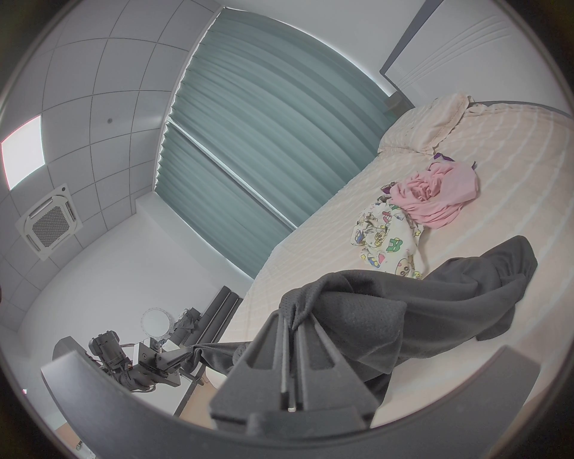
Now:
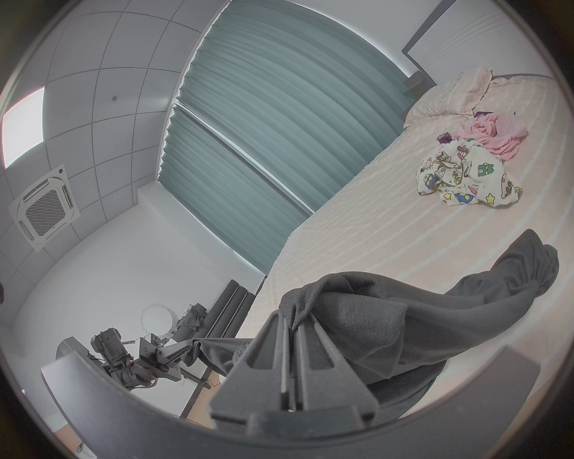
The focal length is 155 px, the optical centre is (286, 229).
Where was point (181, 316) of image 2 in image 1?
[177, 319]
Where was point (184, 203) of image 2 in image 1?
[180, 213]
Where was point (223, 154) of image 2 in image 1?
[213, 171]
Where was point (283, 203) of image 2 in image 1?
[269, 218]
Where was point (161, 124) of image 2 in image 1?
[156, 140]
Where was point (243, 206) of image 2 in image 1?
[233, 219]
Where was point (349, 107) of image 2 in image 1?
[328, 129]
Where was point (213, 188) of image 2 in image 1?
[205, 201]
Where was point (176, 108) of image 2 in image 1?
[169, 125]
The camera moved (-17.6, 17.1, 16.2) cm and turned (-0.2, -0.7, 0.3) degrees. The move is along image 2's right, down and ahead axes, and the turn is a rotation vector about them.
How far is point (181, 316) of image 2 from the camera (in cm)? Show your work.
In image 1: (177, 319)
Lens distortion: too large to triangulate
Estimated depth ~ 182.8 cm
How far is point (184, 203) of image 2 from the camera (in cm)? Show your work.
In image 1: (180, 213)
Lens distortion: too large to triangulate
Estimated depth ~ 251.0 cm
